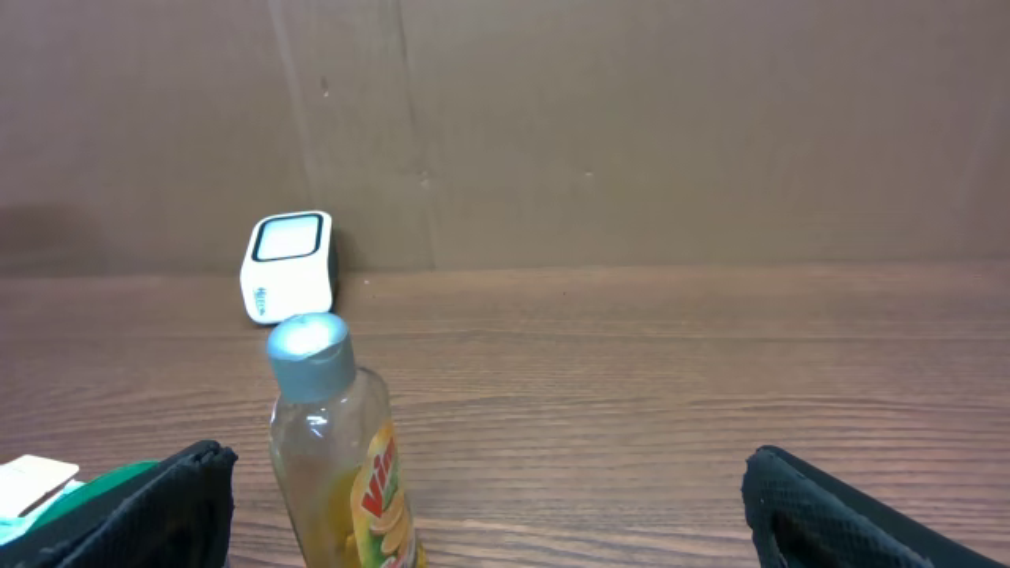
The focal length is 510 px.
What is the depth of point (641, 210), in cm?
58.8
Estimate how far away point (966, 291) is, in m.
0.509
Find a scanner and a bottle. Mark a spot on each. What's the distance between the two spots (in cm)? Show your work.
Scanner: at (288, 267), depth ~ 53.2 cm
Bottle: at (340, 459), depth ~ 20.4 cm
Offset across the image ~ 17.9 cm
Depth offset = 53.2 - 20.4 = 32.8 cm
Straight-line distance = sqrt(offset across the image**2 + depth offset**2) = sqrt(17.9**2 + 32.8**2) = 37.4 cm
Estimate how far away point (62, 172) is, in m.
0.680
